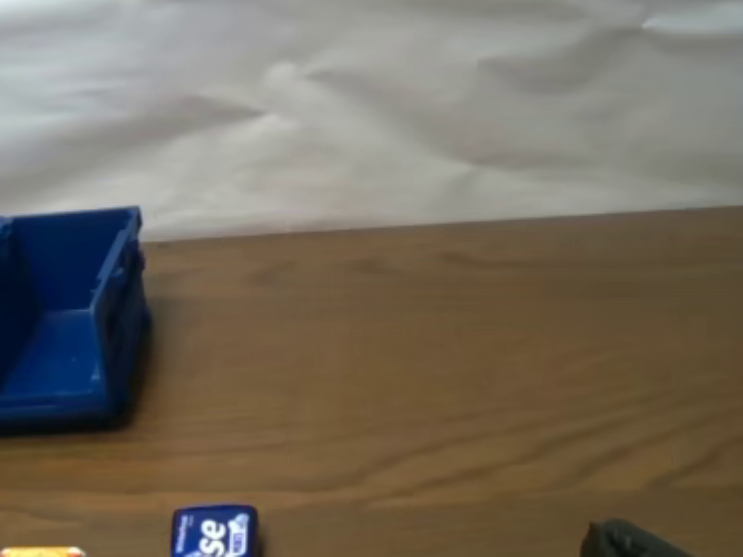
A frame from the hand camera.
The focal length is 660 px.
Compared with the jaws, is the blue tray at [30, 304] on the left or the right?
left

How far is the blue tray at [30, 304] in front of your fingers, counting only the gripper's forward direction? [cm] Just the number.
34.1

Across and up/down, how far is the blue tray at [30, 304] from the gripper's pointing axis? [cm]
left 18.7 and down 13.9

